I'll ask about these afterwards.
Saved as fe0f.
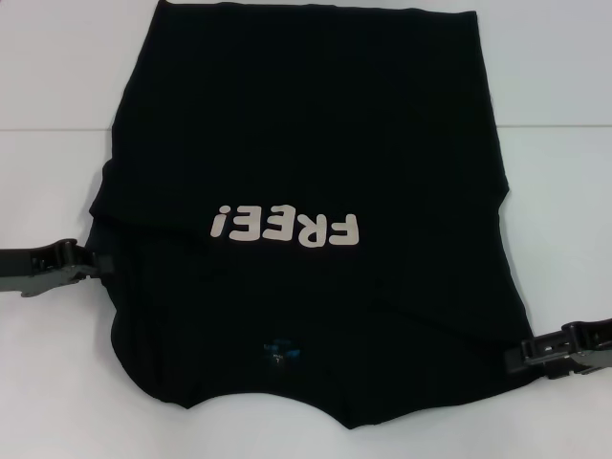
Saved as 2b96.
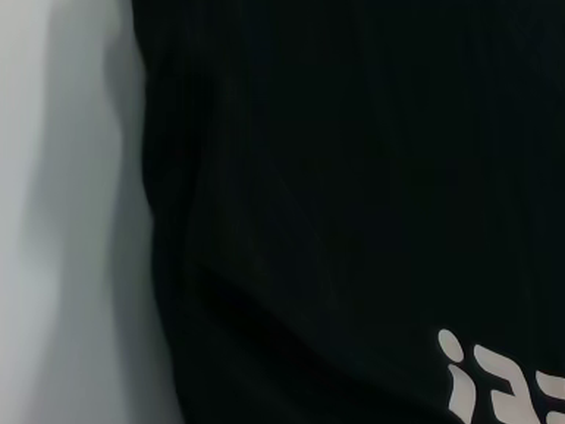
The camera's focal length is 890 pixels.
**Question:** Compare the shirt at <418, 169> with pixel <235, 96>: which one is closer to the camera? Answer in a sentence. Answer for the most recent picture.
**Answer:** Pixel <235, 96> sits closer.

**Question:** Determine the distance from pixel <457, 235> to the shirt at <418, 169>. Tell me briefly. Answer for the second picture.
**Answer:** Estimated: 0.031 m.

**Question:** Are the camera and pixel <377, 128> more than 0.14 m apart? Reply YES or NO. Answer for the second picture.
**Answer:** YES

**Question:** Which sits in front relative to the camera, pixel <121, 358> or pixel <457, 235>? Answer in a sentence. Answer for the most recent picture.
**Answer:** Pixel <121, 358> is nearer the lens.

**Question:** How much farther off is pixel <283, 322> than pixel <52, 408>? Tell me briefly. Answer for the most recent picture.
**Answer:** Roughly 0.033 m.

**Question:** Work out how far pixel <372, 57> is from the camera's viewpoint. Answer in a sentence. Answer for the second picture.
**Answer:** The camera is 0.381 m from pixel <372, 57>.

